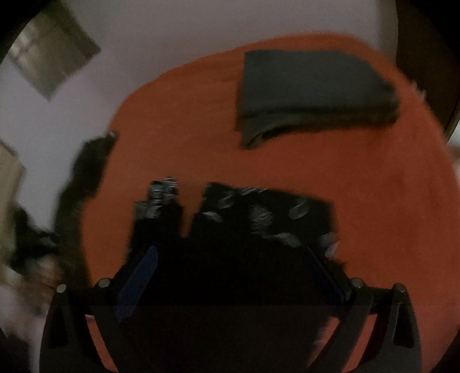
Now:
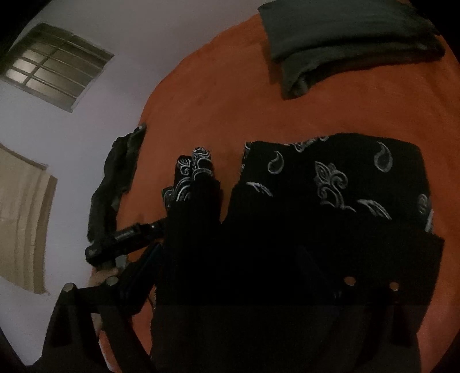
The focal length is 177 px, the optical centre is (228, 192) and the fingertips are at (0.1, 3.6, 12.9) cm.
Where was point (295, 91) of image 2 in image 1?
[251, 144]
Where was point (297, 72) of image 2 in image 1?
[256, 130]
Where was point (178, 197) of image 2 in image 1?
[149, 213]
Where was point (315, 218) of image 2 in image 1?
[248, 242]
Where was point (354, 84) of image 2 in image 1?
[301, 146]
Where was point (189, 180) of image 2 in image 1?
[160, 202]
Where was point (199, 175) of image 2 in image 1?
[169, 200]
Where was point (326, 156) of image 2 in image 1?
[260, 204]
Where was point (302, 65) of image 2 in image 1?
[262, 126]
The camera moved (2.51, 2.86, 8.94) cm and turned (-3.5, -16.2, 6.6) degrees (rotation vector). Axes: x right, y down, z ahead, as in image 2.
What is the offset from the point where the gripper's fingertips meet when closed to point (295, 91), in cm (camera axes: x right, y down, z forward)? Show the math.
In image 1: (251, 144)
Lens distortion: too large to triangulate
Depth by eye ≈ 22.8 cm
Right of the camera ≈ 10.4 cm
Down from the camera ≈ -15.8 cm
Offset = (right, down, depth) - fingertips = (10.4, -15.8, 22.8) - (0.1, 3.6, 12.9) = (10.3, -19.4, 9.9) cm
Between the fingers? no
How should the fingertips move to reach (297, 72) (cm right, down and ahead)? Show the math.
In image 1: (256, 130)
Lens distortion: too large to triangulate
Depth by eye ≈ 20.6 cm
Right of the camera ≈ 10.4 cm
Down from the camera ≈ -18.3 cm
Offset = (right, down, depth) - fingertips = (10.4, -18.3, 20.6) - (0.1, 3.6, 12.9) = (10.3, -21.9, 7.7) cm
Between the fingers? no
